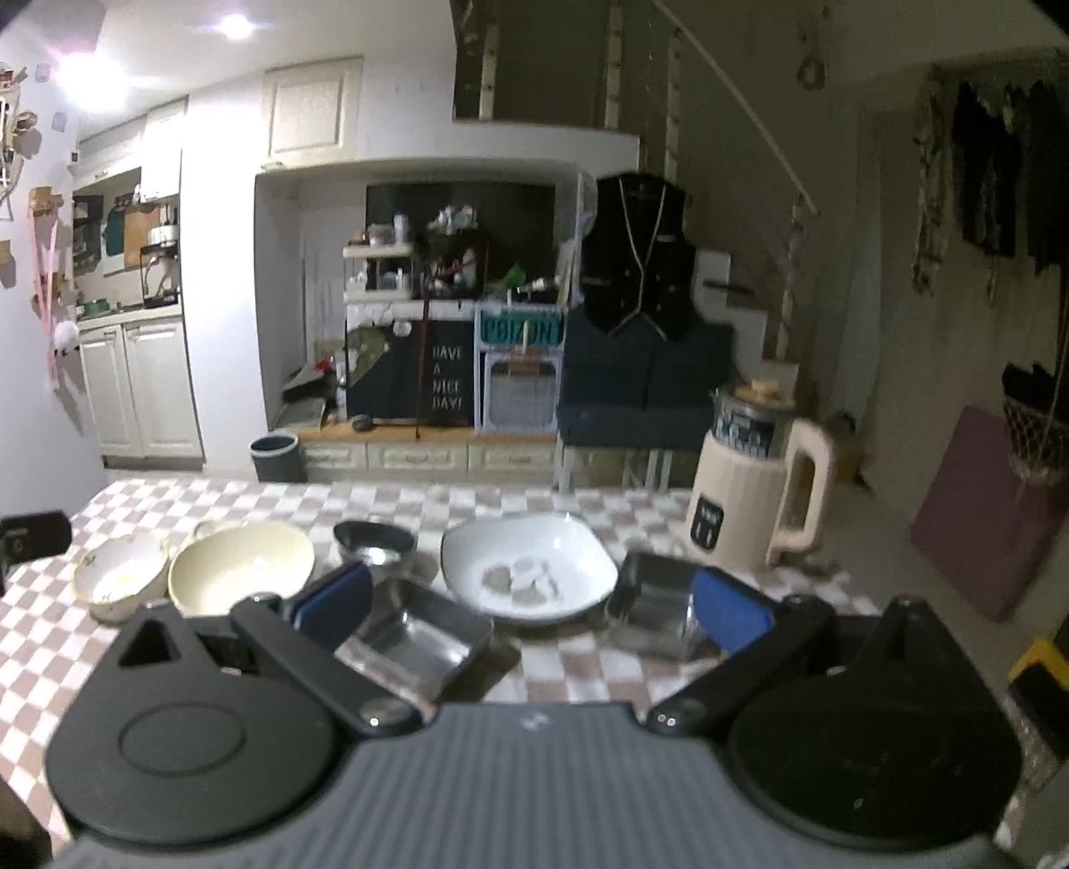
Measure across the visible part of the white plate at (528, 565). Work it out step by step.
True span ≈ 19.8 cm
Edges: (441, 575), (618, 567)
Span in the image = √((618 - 441)² + (575 - 567)²) = 177 px
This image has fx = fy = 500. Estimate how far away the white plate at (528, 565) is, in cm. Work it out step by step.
Depth = focal length · true span / span in the image = 500 · 19.8 / 177 = 55.9 cm
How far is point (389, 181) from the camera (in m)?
2.128
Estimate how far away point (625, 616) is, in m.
0.493
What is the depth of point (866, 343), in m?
2.317
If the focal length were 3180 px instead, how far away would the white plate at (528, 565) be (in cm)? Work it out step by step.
Depth = focal length · true span / span in the image = 3180 · 19.8 / 177 = 355.7 cm
